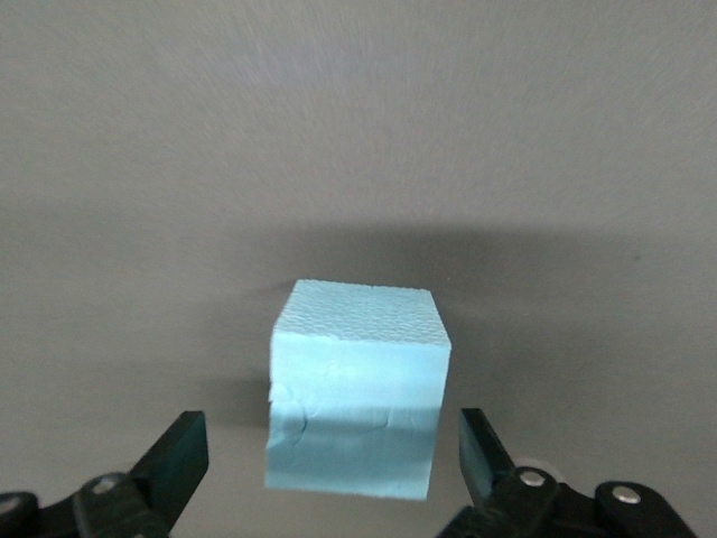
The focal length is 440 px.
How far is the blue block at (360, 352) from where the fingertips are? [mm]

58 mm

